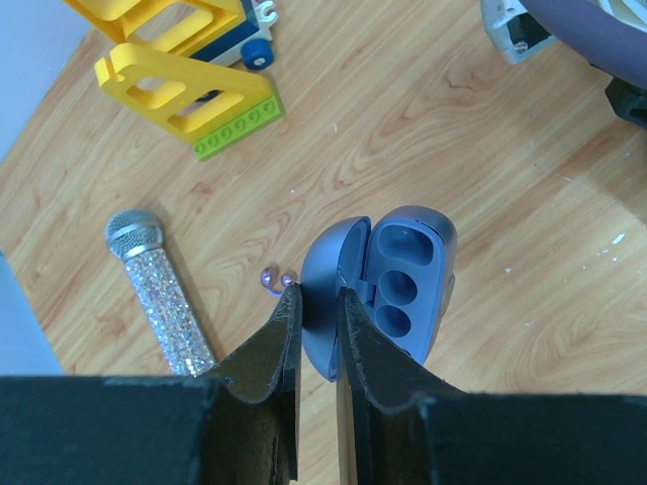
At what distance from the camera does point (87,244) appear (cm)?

Roughly 48.7 cm.

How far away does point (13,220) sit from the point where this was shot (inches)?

Roughly 21.3 in from the viewpoint.

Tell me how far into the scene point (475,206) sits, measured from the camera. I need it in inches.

Its depth is about 12.5 in.

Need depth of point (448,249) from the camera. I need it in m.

Roughly 0.142 m.

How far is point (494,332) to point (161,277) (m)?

It's about 0.289 m.

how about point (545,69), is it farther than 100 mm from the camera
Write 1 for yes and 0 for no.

1

